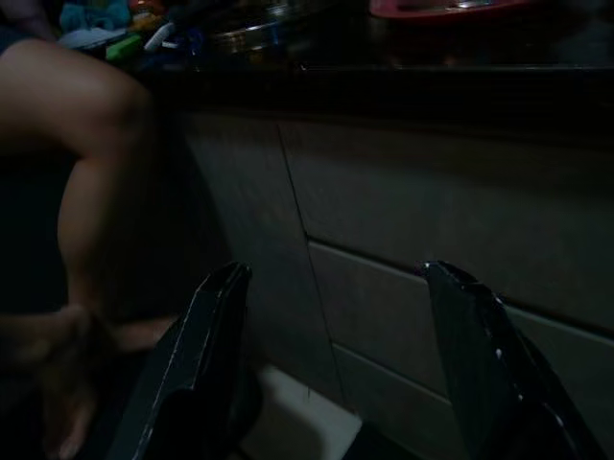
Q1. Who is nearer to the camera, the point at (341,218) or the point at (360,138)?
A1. The point at (360,138) is closest.

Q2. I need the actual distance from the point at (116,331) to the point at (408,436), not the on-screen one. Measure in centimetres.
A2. Close to 59.4 cm.

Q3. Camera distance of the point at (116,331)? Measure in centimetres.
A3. I'd say 66.5 cm.

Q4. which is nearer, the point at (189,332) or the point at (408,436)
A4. That's the point at (189,332).

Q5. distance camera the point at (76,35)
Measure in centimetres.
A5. Roughly 87.4 cm from the viewpoint.

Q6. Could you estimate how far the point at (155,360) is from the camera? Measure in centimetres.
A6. Estimated at 7.0 cm.

